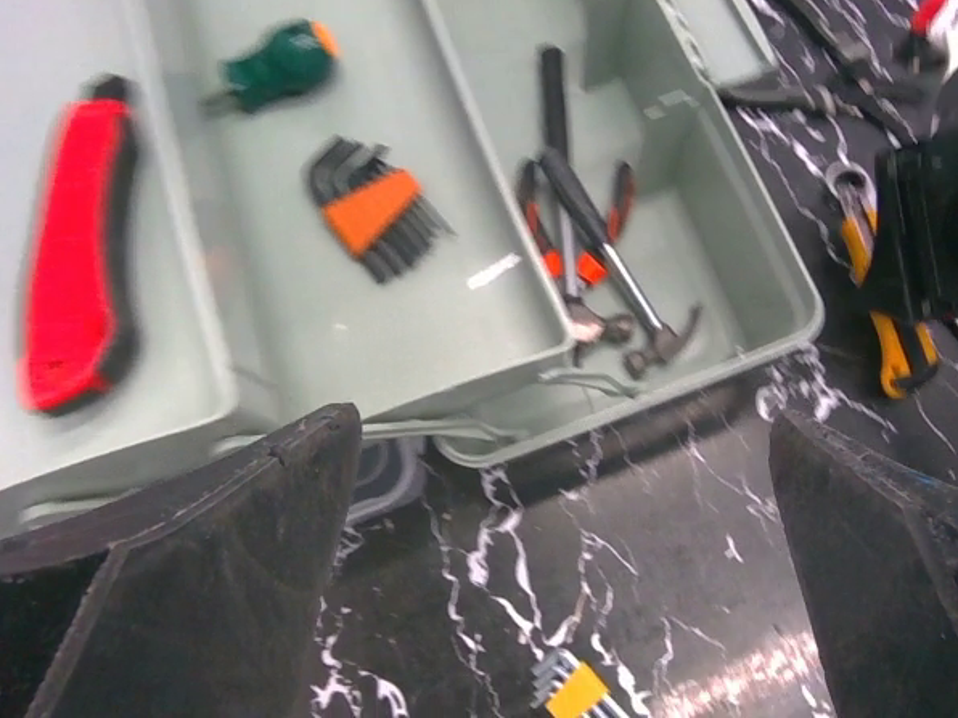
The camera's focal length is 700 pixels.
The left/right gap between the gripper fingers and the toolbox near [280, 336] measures 145 mm left.
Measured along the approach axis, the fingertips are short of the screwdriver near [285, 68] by 269 mm.
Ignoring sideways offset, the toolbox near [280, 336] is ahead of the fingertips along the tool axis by 142 mm.
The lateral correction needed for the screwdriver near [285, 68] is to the left.
